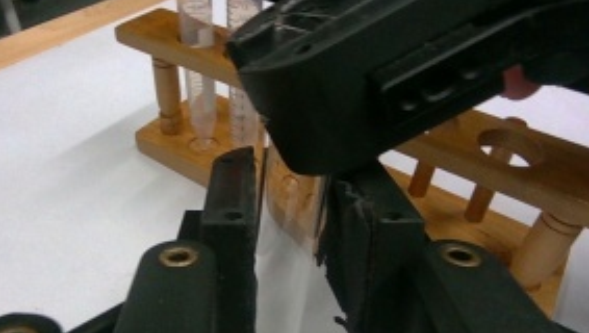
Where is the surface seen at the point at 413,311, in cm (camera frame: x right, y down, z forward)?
(1.9, 2.4, 7.5)

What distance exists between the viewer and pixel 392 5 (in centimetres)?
7.4

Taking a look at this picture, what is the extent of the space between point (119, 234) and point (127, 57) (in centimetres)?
20.4

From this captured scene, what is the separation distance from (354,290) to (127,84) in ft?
1.034

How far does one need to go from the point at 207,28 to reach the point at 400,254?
17.1 centimetres

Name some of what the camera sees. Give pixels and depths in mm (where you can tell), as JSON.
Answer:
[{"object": "wooden rack", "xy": [558, 180], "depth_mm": 162}, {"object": "clear uncapped test tube", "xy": [282, 286]}]

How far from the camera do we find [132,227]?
239 mm

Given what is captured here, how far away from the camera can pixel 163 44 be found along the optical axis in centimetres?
22.1

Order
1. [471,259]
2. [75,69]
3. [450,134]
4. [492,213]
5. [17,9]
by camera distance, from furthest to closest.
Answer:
1. [17,9]
2. [75,69]
3. [492,213]
4. [450,134]
5. [471,259]

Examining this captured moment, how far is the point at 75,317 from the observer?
0.643 feet

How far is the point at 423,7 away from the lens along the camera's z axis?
0.240ft

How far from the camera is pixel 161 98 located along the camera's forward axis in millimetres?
263

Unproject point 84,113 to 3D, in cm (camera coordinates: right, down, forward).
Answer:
(-15.3, -3.9, 31.5)

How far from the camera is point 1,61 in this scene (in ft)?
1.325

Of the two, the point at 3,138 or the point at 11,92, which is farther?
the point at 11,92

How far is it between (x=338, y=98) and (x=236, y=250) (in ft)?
0.100

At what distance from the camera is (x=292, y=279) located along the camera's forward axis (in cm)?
9.3

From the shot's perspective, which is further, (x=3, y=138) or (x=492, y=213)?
(x=3, y=138)
